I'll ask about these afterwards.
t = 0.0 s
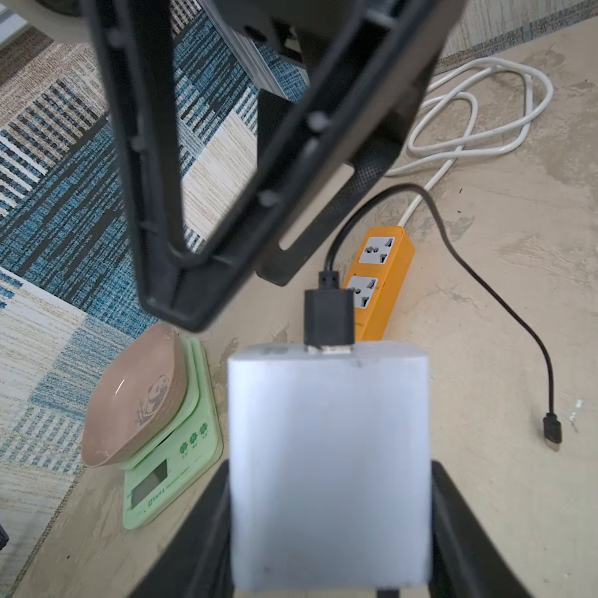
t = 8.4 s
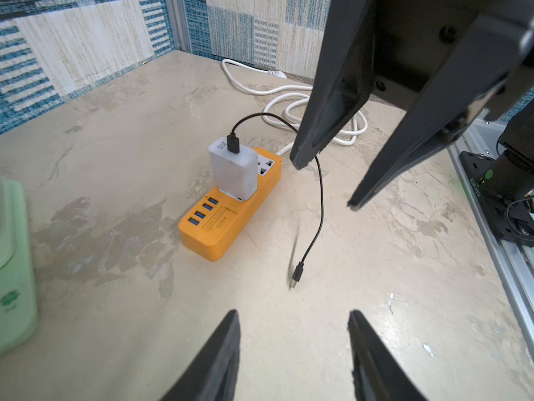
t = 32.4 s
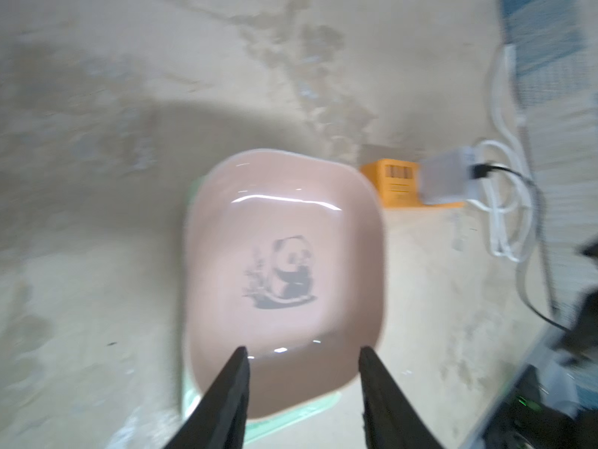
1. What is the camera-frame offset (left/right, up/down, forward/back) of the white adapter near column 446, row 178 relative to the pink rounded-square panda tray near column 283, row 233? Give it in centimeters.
16.7 centimetres right, then 5.1 centimetres up, then 5.7 centimetres forward.
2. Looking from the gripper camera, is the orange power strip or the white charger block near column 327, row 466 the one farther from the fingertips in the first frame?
The orange power strip.
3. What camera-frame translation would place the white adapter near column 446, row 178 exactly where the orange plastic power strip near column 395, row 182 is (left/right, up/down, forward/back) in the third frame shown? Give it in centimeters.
5.4 centimetres left, then 0.4 centimetres down, then 0.2 centimetres back.
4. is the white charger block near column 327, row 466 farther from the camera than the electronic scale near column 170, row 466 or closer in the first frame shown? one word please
Closer.
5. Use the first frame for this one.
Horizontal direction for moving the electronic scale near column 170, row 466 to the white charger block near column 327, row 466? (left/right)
Right.
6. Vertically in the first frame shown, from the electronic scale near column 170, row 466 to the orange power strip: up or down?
Up.
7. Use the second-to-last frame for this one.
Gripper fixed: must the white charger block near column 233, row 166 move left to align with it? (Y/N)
N.
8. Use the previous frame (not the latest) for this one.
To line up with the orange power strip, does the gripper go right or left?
Left.
